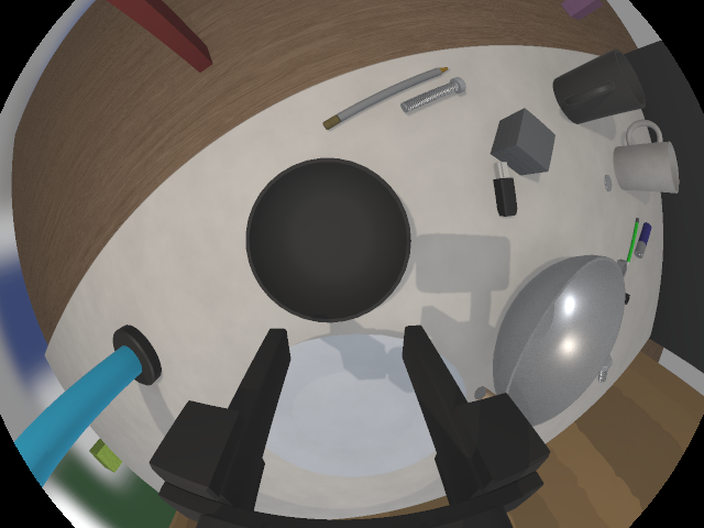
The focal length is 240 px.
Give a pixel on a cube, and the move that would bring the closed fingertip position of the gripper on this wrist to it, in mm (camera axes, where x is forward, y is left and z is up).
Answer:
[524, 143], offset (11, -142, 142)

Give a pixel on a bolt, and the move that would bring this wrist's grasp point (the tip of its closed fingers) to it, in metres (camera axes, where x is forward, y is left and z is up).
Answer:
(435, 94), offset (0.030, -0.074, 0.189)

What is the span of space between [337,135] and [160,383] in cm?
39.2

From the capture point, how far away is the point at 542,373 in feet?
0.679

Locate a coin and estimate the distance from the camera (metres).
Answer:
(607,183), 0.179 metres

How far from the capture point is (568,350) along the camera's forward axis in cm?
19.9

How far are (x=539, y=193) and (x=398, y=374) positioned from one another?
24.1cm

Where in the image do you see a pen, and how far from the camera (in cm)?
[382,96], 16.3 cm

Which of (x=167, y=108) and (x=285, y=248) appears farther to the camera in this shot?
(x=167, y=108)

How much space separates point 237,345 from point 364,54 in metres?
1.089

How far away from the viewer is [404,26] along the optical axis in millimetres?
674

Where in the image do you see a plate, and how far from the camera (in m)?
(351,408), 0.233 m

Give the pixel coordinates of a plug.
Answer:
[504, 190]

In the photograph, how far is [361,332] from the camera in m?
0.215

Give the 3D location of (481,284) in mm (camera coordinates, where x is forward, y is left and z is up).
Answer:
(207, -125, -20)

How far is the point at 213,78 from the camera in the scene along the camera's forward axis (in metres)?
0.714

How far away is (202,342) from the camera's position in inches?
8.59

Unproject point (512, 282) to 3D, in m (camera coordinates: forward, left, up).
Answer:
(0.208, -0.166, -0.019)

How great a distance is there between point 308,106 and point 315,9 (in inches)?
45.80

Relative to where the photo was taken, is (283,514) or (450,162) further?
(283,514)

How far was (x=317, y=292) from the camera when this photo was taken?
0.193 m

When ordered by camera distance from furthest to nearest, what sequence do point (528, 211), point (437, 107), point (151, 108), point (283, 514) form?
point (151, 108) > point (283, 514) > point (528, 211) > point (437, 107)

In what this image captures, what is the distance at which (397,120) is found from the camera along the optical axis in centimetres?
17.5
